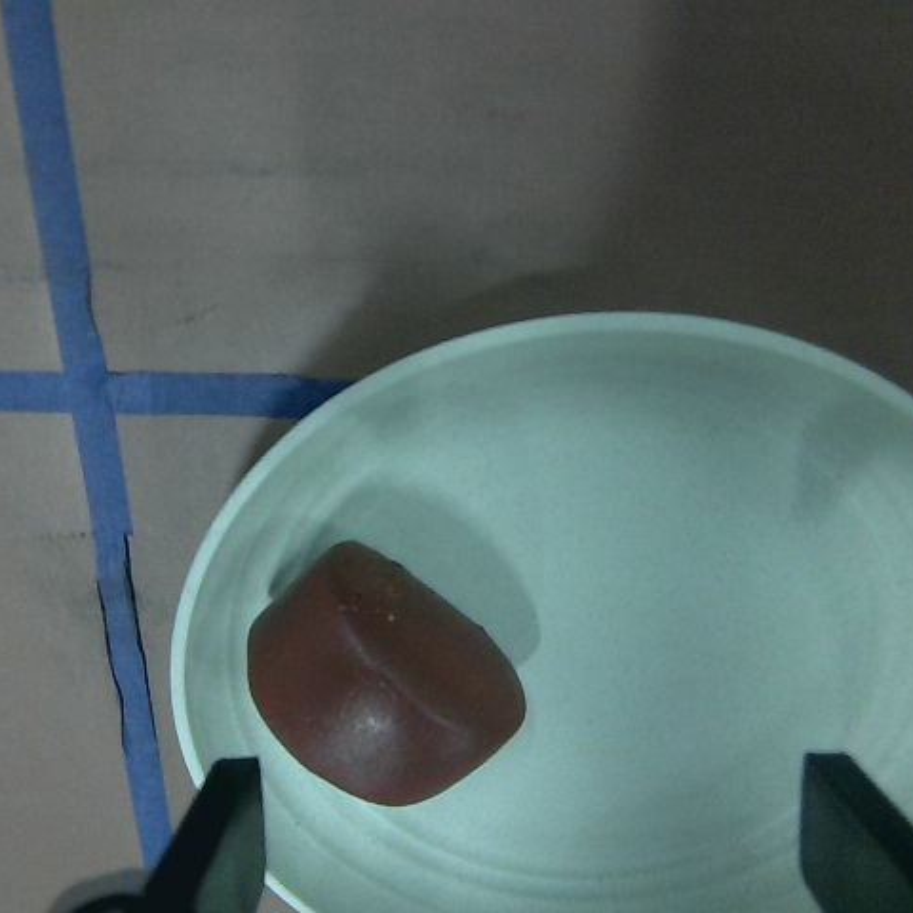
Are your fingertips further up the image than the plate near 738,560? No.
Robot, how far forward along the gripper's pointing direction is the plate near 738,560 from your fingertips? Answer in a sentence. It's 52 mm.
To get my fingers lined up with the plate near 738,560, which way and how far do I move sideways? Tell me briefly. About 54 mm right.
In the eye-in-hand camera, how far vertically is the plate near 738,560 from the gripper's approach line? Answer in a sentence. Offset is 28 mm up.
